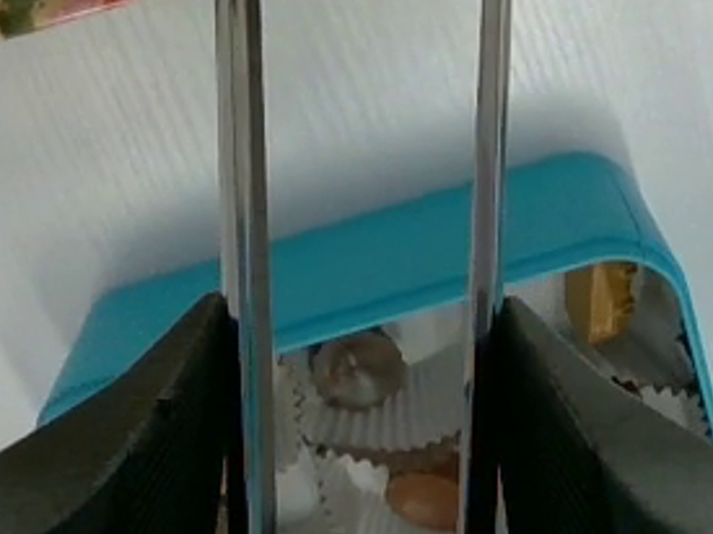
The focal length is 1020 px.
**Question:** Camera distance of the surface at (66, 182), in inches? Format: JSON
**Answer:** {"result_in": 12.2}

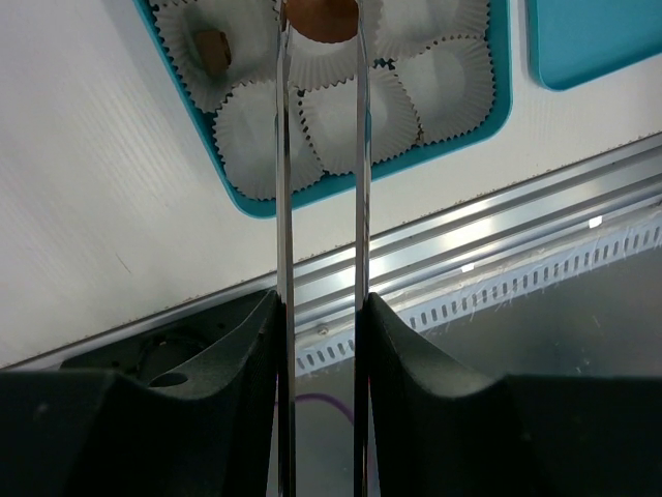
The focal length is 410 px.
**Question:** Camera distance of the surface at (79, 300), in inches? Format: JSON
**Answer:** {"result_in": 12.9}

